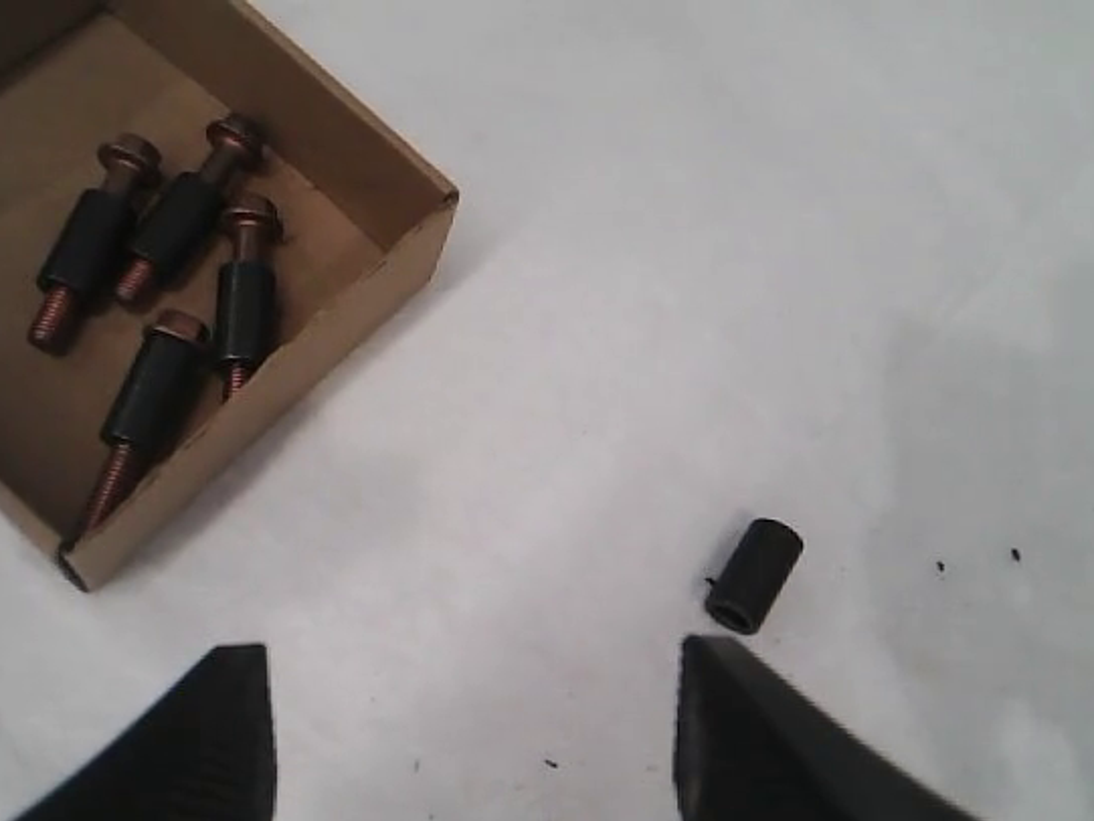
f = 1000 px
At its longest, the sleeve seen at (757, 577) measures roughly 3.8 centimeters.
Relative to the camera, the sleeve seen at (757, 577) sits at a depth of 31.1 centimeters.
